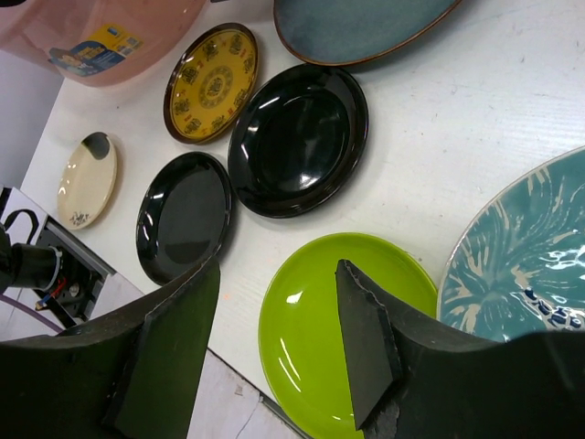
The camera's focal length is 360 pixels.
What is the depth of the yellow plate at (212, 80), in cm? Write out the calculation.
Actual size ~ 14.9 cm
Edge pixels: (176, 138), (246, 28)
Size in the image = sqrt((246 - 176)**2 + (138 - 28)**2) = 130 px
Depth = focal length * actual size / size in the image = 360 * 14.9 / 130 = 41.3 cm
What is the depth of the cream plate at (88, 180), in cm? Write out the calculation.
Actual size ~ 14.9 cm
Edge pixels: (72, 228), (103, 134)
Size in the image = sqrt((103 - 72)**2 + (228 - 134)**2) = 99 px
Depth = focal length * actual size / size in the image = 360 * 14.9 / 99 = 54.2 cm
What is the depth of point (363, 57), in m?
0.299
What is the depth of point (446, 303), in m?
0.221
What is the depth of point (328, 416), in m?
0.258
